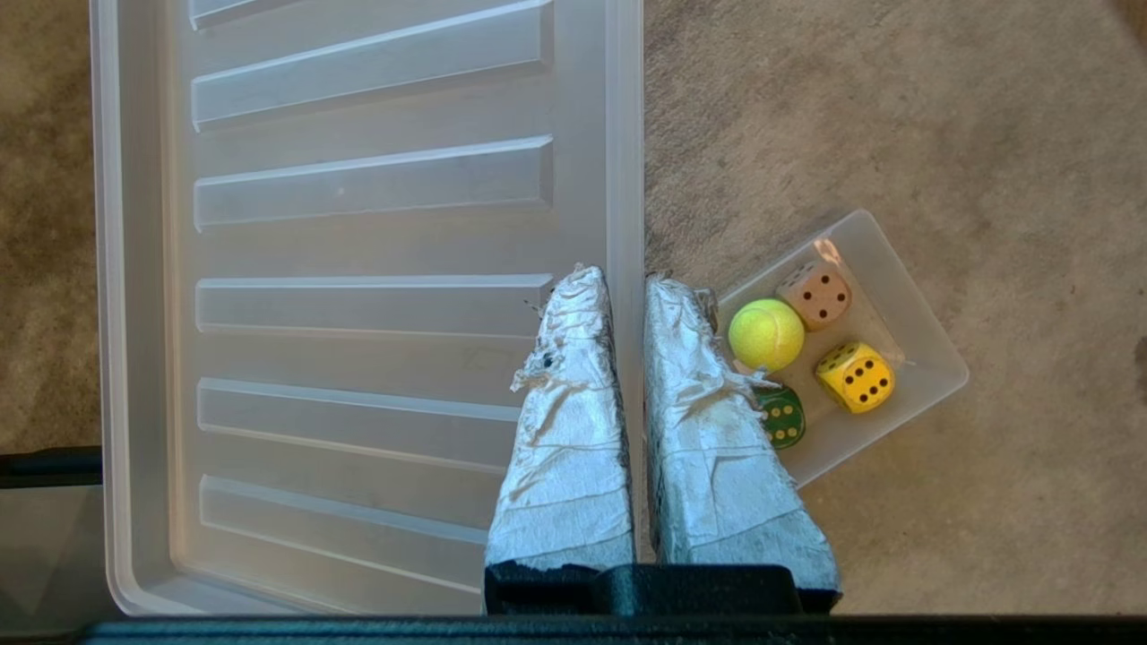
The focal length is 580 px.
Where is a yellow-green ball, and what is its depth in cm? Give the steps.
Position in the image: (766, 330)
Edges: (740, 309), (792, 361)
Apparent size = √((792 - 740)² + (361 - 309)²) = 74 px
True size ≈ 6.3 cm
Distance = focal length × true size / apparent size = 580 × 6.3 / 74 = 49.4 cm
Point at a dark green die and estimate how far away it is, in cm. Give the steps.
Position in the image: (782, 413)
Edges: (776, 389), (789, 446)
Apparent size = √((789 - 776)² + (446 - 389)²) = 58 px
True size ≈ 5.2 cm
Distance = focal length × true size / apparent size = 580 × 5.2 / 58 = 52.0 cm
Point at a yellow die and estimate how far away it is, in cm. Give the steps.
Position in the image: (854, 374)
Edges: (835, 348), (878, 405)
Apparent size = √((878 - 835)² + (405 - 348)²) = 71 px
True size ≈ 6.0 cm
Distance = focal length × true size / apparent size = 580 × 6.0 / 71 = 49.0 cm
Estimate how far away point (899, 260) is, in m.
0.54
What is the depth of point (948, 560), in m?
0.57
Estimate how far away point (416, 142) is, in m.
0.16
